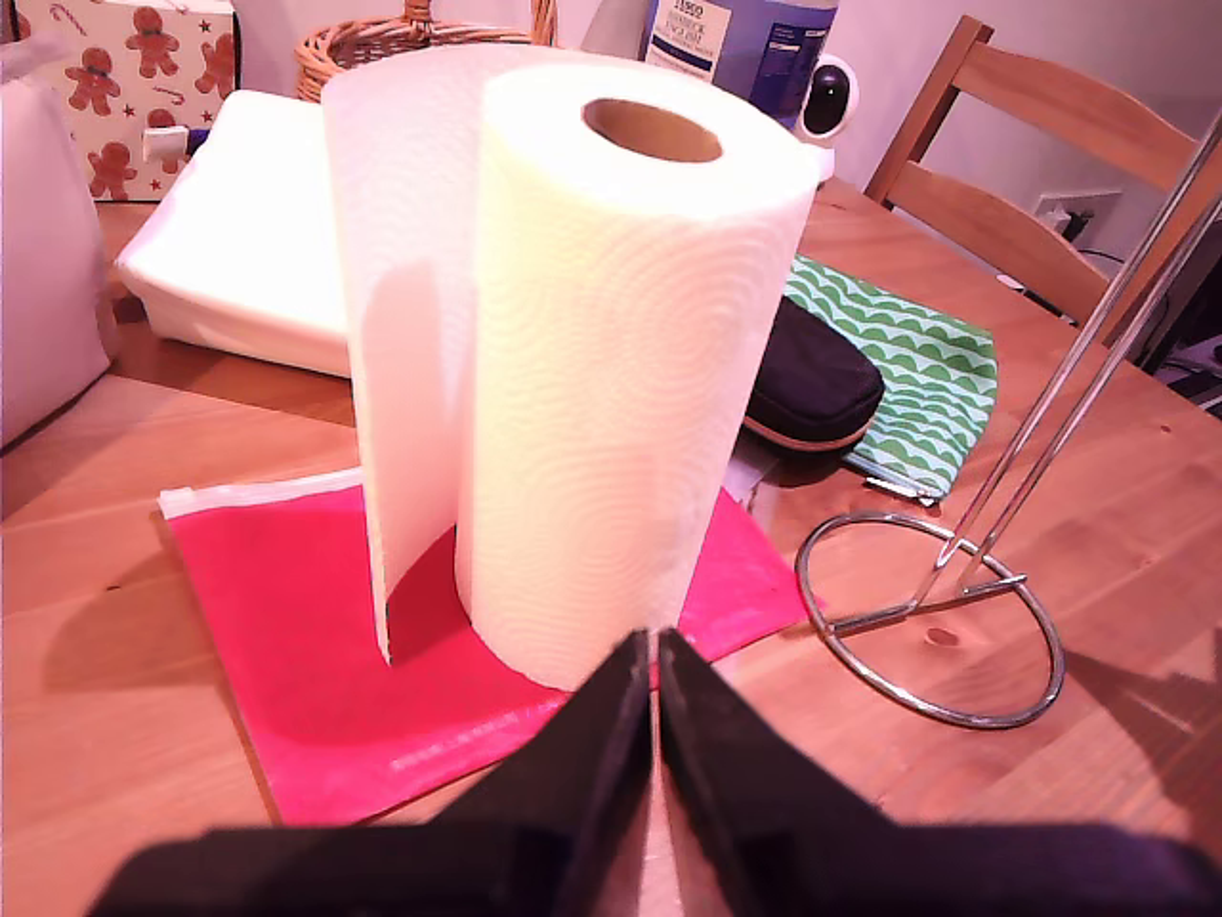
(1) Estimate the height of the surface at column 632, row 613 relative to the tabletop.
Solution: About 5.0cm
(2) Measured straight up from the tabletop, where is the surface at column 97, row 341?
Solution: About 1.9cm
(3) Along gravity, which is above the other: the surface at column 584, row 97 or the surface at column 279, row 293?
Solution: The surface at column 584, row 97
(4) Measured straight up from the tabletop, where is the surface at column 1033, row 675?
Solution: About 0.0cm
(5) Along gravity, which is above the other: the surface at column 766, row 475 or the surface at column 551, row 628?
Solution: The surface at column 551, row 628
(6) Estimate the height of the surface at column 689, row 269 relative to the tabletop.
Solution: About 19.6cm
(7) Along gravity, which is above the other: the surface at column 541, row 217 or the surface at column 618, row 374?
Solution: The surface at column 541, row 217
